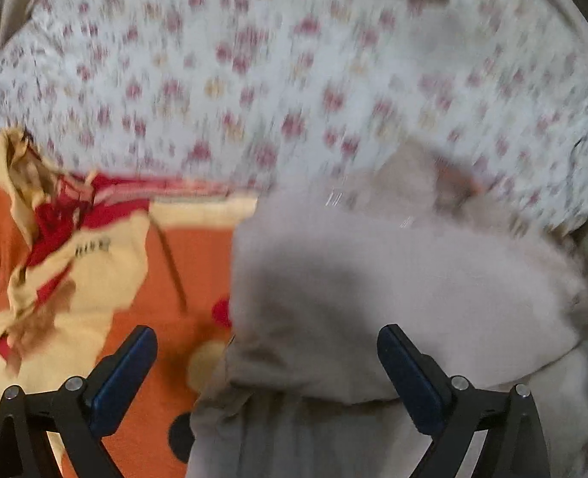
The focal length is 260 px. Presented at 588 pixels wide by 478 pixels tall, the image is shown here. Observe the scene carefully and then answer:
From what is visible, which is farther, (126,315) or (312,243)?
(312,243)

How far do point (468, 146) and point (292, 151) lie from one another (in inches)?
9.37

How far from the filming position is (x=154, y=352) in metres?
0.095

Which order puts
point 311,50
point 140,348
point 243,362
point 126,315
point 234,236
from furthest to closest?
point 311,50
point 234,236
point 126,315
point 243,362
point 140,348

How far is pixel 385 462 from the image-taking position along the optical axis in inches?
3.80

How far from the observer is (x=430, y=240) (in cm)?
25.1

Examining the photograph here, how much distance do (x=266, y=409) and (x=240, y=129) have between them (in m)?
0.273

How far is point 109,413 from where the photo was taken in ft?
0.173

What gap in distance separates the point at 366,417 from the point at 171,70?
1.306 feet

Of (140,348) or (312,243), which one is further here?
(312,243)

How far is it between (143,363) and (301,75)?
1.015ft

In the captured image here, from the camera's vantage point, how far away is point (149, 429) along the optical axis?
109mm

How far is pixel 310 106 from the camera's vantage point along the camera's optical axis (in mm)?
273

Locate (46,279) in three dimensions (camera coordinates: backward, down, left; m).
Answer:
(-0.177, 0.038, 0.250)

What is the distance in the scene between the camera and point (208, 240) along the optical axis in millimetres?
241

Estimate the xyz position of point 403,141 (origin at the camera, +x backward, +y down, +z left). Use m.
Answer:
(-0.278, -0.115, -0.131)

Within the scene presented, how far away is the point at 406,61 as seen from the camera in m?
0.268

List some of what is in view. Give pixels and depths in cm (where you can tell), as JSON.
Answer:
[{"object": "beige sweater", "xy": [387, 292]}, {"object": "white floral sheet", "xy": [280, 78], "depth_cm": 26.6}]
